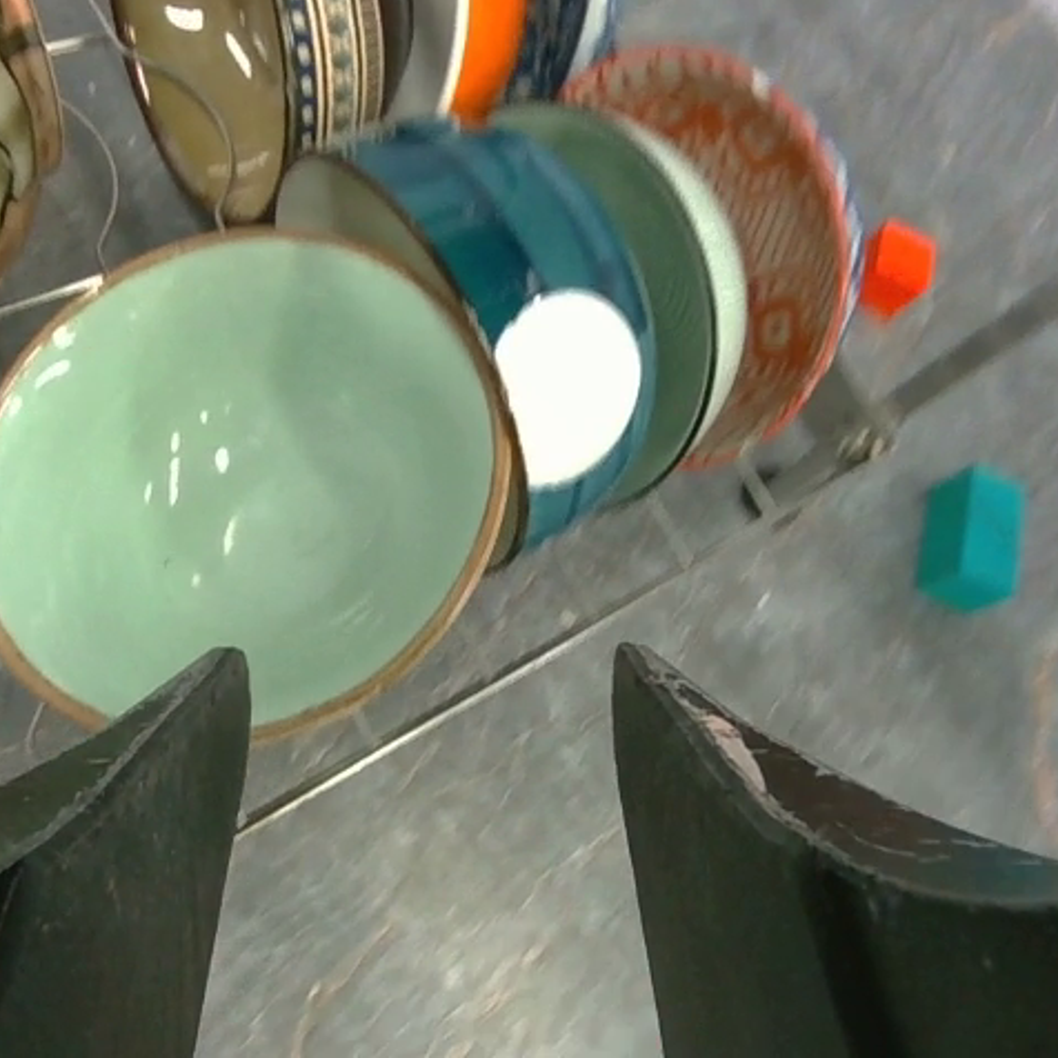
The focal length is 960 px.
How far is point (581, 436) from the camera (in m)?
0.21
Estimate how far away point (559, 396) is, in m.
0.20
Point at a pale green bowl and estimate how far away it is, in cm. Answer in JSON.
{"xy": [238, 503], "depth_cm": 24.7}
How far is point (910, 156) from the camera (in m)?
0.47
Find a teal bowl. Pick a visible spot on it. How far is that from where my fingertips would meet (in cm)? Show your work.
Where the fingertips would meet: pixel (426, 647), depth ≈ 14.9 cm
Teal bowl: pixel (550, 347), depth ≈ 19.6 cm
Ahead = object depth − fingertip depth = 19.6 − 14.9 = 4.7 cm
Right of the fingertips ≈ 2.5 cm
Down from the fingertips ≈ -5.5 cm
Distance = √(ahead² + right² + down²) = √(4.7² + 2.5² + (-5.5)²) = 7.7 cm
